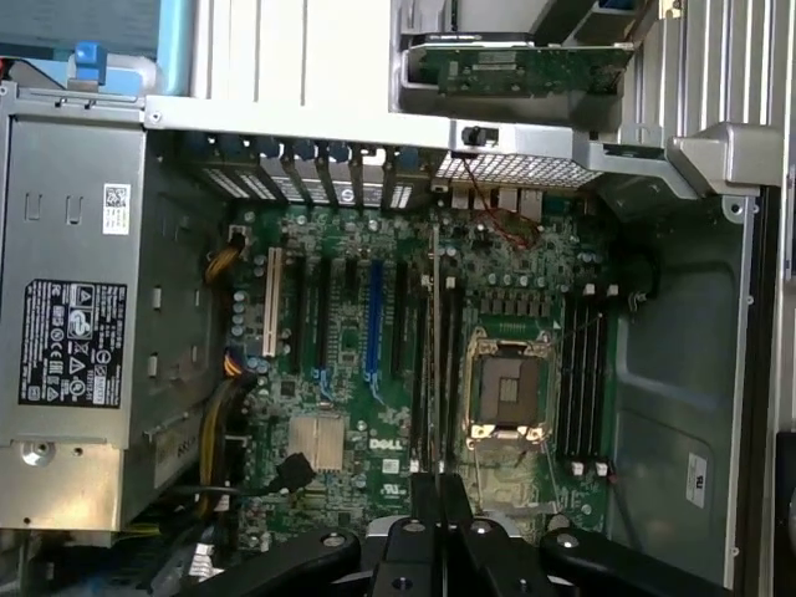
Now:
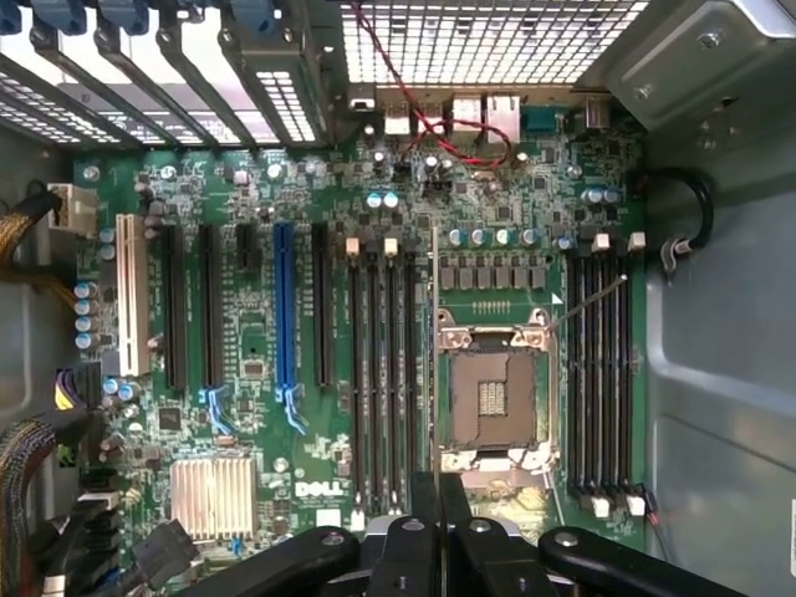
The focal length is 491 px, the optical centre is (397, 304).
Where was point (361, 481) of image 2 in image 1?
[416, 441]
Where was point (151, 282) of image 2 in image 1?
[282, 294]
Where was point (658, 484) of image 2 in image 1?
[617, 456]
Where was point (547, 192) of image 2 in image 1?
[555, 252]
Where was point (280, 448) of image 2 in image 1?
[361, 414]
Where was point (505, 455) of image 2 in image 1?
[515, 430]
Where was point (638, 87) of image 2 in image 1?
[616, 199]
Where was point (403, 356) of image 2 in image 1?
[450, 356]
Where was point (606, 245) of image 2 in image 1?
[592, 292]
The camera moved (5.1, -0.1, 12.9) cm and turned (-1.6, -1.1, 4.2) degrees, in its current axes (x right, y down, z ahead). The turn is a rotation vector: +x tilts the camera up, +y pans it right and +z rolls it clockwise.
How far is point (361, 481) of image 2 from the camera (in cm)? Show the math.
Match in image 1: (416, 441)
Lens distortion: small
Corrected for the turn = (416, 441) rotated by (1.6, 1.1, -4.2) degrees = (435, 424)
Shift in x = 435 - 361 = 74 px
Pixels from centre = 435 - 397 = 38 px
Depth = (focal length * move right - pixels from centre * move ahead) / shift = (491 * 5.1 - 38 * 12.9) / 74 = (2504.1 - 490.2) / 74 = 2013.9 / 74 = 27.2 cm
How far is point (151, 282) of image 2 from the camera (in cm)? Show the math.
Match in image 1: (282, 294)
Lens distortion: small
Corrected for the turn = (282, 294) rotated by (1.6, 1.1, -4.2) degrees = (291, 288)
Shift in x = 291 - 151 = 140 px
Pixels from centre = 291 - 397 = -106 px
Depth = (focal length * move right - pixels from centre * move ahead) / shift = (491 * 5.1 - (-106) * 12.9) / 140 = (2504.1 - (-1367.4)) / 140 = 3871.5 / 140 = 27.7 cm
